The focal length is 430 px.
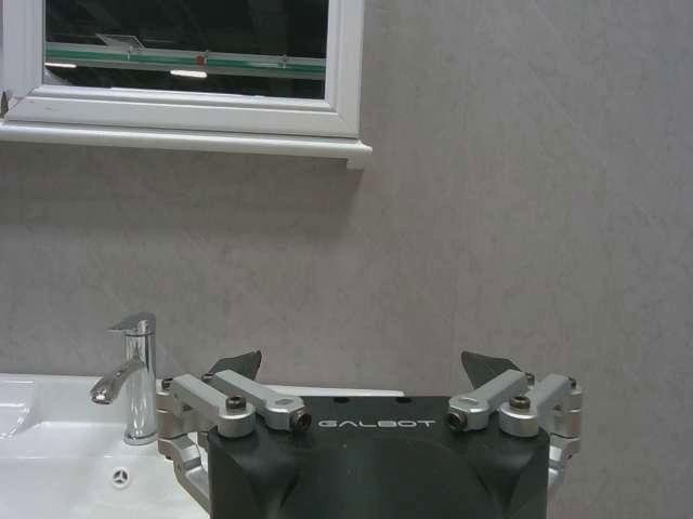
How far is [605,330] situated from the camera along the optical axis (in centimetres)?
71.6

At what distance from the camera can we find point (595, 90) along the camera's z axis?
68.8 cm

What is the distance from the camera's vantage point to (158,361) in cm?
69.6

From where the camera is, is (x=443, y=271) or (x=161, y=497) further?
(x=443, y=271)

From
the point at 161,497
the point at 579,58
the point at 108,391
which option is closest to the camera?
the point at 108,391

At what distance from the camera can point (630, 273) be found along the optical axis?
711 mm

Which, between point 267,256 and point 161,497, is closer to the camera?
point 161,497

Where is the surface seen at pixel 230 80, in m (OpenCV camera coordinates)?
(-0.160, -0.264, 0.608)

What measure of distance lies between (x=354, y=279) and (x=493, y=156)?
30.4 cm

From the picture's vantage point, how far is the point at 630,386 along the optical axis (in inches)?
28.50

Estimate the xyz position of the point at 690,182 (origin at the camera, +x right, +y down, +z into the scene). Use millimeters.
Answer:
(587, -136, 704)

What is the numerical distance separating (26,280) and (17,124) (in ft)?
0.851

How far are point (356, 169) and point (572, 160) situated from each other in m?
0.358

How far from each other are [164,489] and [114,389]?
165 millimetres

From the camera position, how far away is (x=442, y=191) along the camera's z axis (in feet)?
2.268

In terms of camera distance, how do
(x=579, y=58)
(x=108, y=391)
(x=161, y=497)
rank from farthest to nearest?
(x=579, y=58) → (x=161, y=497) → (x=108, y=391)

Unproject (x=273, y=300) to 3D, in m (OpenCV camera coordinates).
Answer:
(-0.111, 0.062, 0.694)

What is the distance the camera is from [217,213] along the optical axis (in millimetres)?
683

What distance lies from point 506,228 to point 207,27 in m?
0.550

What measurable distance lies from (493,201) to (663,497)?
1.987 ft

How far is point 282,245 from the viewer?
0.689 metres

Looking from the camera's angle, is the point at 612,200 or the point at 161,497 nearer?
the point at 161,497

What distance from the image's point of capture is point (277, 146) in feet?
1.873
